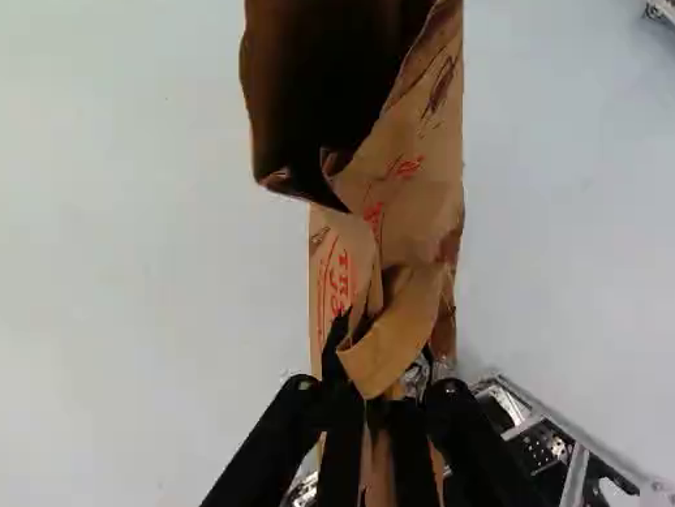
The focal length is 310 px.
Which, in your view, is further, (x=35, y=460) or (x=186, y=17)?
(x=186, y=17)

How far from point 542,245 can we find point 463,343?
0.324 metres

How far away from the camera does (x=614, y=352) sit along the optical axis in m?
0.684

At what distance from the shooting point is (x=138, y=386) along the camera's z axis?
33.02 inches

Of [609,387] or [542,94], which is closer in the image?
[609,387]

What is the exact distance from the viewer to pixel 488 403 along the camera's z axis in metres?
0.622

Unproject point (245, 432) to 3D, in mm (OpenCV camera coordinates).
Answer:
(-224, 439, 789)

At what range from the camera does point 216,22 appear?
950 mm

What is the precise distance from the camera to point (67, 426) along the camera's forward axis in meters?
0.847

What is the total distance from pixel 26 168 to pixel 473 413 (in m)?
1.289

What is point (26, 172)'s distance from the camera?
3.146 feet

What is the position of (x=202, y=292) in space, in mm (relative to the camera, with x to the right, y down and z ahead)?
(-345, 101, 850)

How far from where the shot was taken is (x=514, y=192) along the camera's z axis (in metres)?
0.768

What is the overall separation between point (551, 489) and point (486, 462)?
0.464 m

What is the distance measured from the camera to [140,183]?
91.3 centimetres

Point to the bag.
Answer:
[424,211]

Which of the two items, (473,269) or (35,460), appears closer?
(473,269)

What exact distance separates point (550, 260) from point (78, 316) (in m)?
1.230
